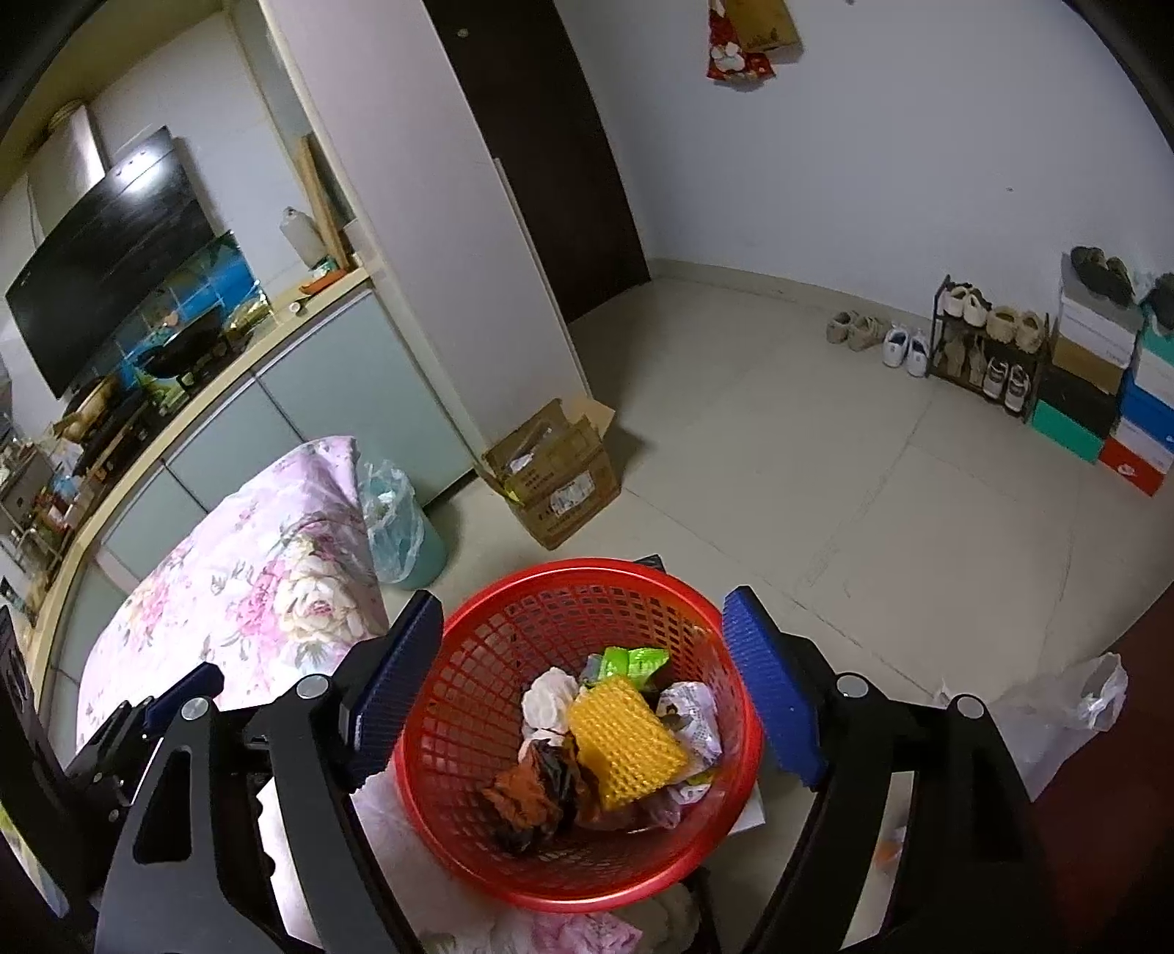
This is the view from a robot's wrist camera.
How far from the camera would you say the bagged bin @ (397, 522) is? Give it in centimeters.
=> 106.7 cm
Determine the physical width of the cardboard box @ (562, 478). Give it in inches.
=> 12.0 in
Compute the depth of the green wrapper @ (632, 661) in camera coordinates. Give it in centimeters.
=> 29.4 cm
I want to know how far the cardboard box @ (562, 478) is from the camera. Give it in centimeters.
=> 108.1 cm
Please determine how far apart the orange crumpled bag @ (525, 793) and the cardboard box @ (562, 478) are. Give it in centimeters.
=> 87.9 cm
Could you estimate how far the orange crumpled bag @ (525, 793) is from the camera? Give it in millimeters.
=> 225 mm
